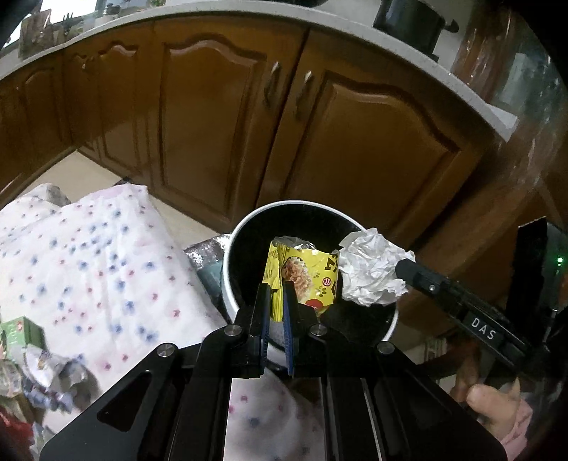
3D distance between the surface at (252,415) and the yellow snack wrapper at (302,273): 130 mm.
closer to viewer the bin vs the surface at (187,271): The bin.
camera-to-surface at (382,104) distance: 341 mm.
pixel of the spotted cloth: (88,248)
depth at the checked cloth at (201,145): Can't see any checked cloth.
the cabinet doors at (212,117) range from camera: 501 mm.
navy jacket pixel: Not in frame.
